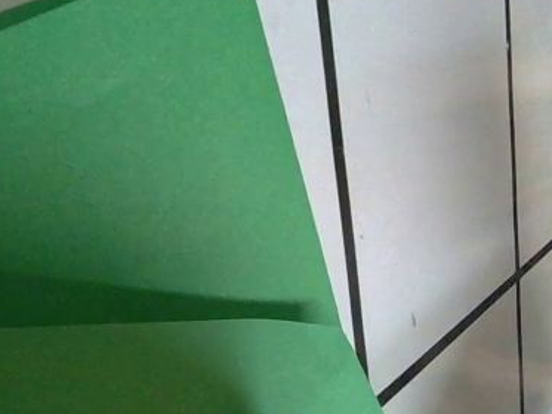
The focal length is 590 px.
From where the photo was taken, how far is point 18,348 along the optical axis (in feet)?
0.208

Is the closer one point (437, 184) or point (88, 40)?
point (88, 40)

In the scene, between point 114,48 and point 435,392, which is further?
point 435,392

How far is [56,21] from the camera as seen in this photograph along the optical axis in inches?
2.67

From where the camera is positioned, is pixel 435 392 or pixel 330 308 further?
pixel 435 392

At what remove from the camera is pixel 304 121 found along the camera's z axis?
0.374 feet

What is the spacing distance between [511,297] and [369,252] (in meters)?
0.096

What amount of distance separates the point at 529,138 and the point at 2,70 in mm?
190

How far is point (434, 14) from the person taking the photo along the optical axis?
0.153 metres

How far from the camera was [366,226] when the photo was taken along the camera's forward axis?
13.2 cm

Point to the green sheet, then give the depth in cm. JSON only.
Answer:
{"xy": [49, 225], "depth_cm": 6.7}

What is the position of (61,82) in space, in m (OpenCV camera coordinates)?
(-0.025, -0.015, 0.068)

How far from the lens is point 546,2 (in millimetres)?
220

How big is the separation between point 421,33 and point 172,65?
3.47 inches

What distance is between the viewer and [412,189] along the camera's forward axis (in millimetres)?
148

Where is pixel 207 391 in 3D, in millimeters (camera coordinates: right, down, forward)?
(-10, 27, 83)

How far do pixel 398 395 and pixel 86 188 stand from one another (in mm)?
105

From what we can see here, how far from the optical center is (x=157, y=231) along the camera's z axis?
79mm
